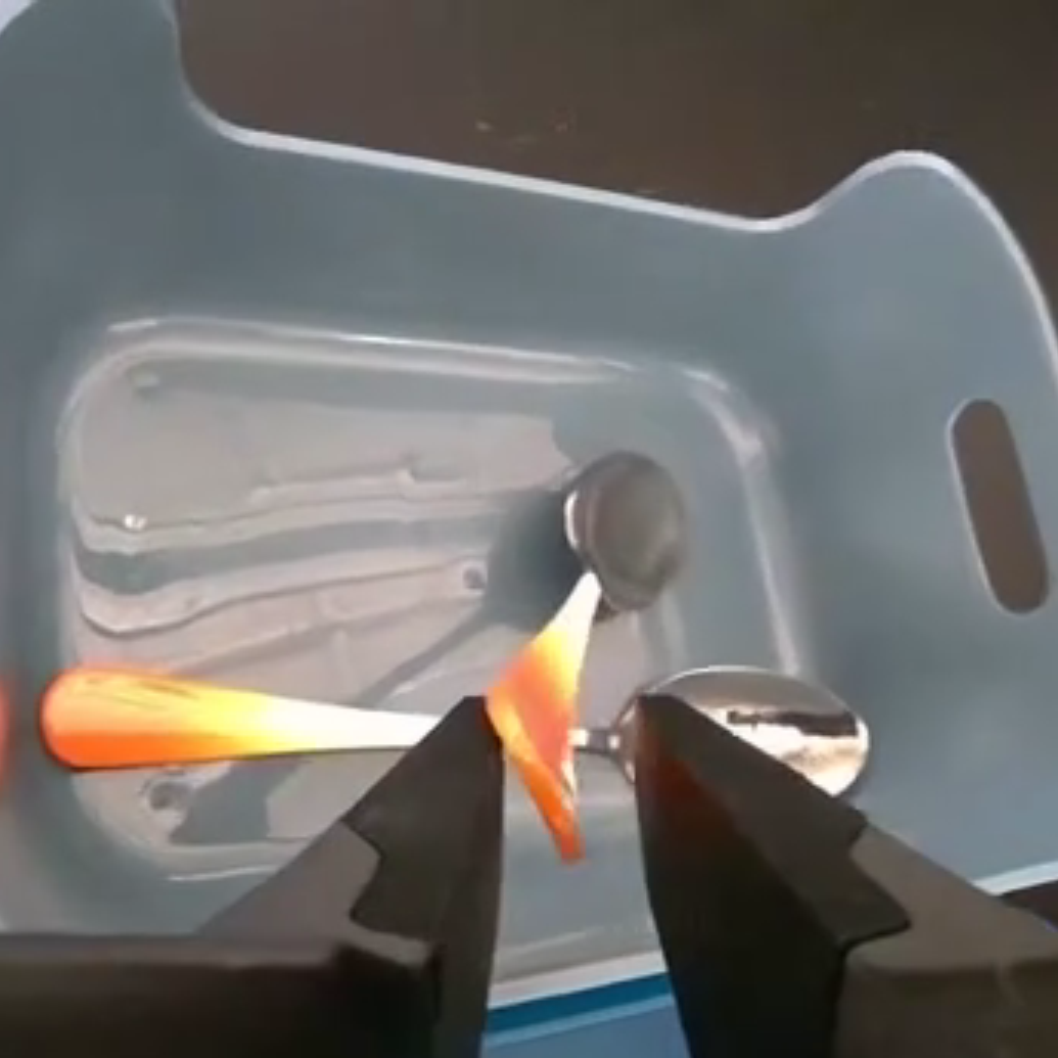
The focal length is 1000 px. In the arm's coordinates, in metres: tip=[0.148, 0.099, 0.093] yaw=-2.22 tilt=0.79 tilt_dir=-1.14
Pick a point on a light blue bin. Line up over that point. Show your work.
Light blue bin: at (1016, 737)
Spot straight below the gripper: (309, 808)
Gap right in the image: about 0.128 m
Gap up in the image: about 0.013 m
Image right, in the arm's axes = (cos(yaw), sin(yaw)) = (cos(-2.22), sin(-2.22)) = (-0.605, -0.797)
Image up, in the arm's axes = (-sin(yaw), cos(yaw)) = (0.797, -0.605)
Move = gap right * image right + gap up * image up = 0.128 * (-0.605, -0.797) + 0.013 * (0.797, -0.605) = (-0.067, -0.110) m
Target = tip + move = (0.148, 0.099) + (-0.067, -0.110) = (0.081, -0.011) m
Distance to move = sqrt((-0.067)^2 + (-0.110)^2) = 0.129 m
Lined up before moving (within 0.02 m)? 0.129 >= 0.02, so no
